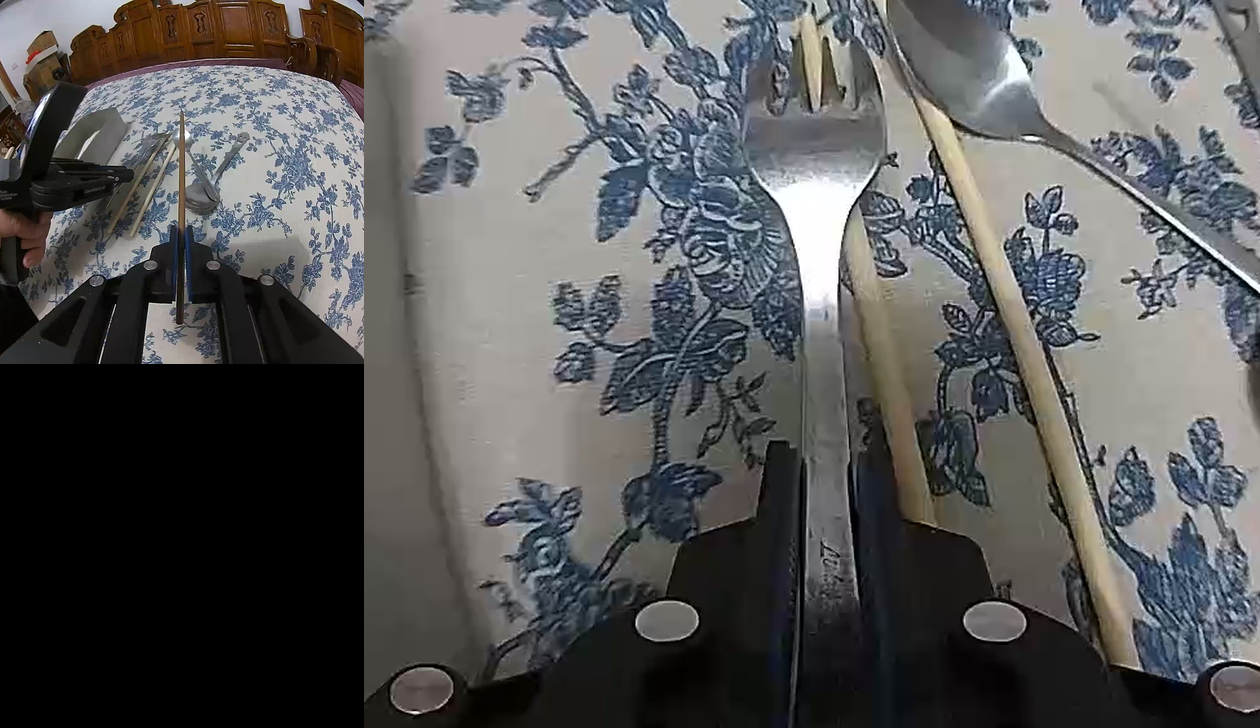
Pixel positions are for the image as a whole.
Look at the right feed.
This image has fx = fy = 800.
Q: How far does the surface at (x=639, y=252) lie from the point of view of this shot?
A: The depth is 16.0 cm.
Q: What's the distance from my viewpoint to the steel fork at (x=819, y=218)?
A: It's roughly 15.4 cm from the lens.
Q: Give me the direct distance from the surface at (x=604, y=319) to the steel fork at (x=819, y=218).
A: It's about 4.7 cm.
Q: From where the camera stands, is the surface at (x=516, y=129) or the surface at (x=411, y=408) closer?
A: It looks like the surface at (x=411, y=408) is nearer.
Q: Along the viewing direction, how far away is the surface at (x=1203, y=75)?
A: The surface at (x=1203, y=75) sits about 17.8 cm away.
